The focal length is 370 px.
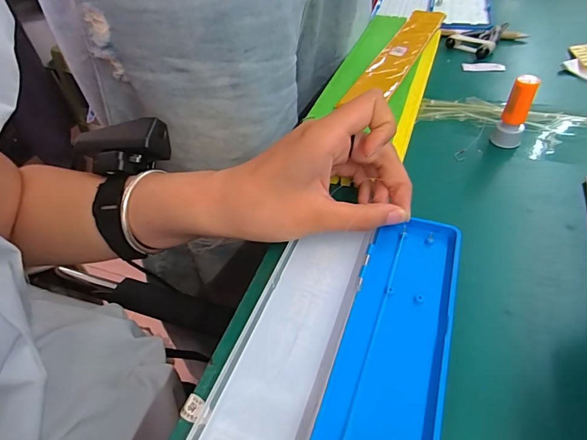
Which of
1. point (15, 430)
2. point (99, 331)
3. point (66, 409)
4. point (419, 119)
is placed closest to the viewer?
point (15, 430)

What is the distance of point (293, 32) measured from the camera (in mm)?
348

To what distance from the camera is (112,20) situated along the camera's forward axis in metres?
0.278

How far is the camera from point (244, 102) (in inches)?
12.83

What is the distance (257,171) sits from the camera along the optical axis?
0.243 m

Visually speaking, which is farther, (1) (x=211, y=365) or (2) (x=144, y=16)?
(2) (x=144, y=16)

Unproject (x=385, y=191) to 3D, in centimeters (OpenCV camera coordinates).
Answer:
(6.5, -2.0, 26.1)

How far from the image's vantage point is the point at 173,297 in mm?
409

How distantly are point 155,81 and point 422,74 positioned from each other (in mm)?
278

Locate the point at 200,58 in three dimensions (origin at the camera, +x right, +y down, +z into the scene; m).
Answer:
(-0.072, -0.126, 0.290)

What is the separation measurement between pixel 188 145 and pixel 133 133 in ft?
0.174

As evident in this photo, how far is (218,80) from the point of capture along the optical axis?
0.305 meters

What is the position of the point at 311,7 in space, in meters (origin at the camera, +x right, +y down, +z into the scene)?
(0.018, -0.211, 0.370)

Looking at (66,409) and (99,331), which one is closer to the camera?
(66,409)

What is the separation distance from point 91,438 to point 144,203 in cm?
16.6

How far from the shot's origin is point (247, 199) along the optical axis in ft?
0.801

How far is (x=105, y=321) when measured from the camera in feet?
1.028

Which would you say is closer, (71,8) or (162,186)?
(162,186)

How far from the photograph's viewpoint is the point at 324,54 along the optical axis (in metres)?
0.435

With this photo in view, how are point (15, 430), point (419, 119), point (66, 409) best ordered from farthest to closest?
point (419, 119)
point (66, 409)
point (15, 430)

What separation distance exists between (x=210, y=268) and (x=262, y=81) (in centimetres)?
24.1

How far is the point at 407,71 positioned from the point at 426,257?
23.3 cm

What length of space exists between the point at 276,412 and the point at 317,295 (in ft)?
0.236
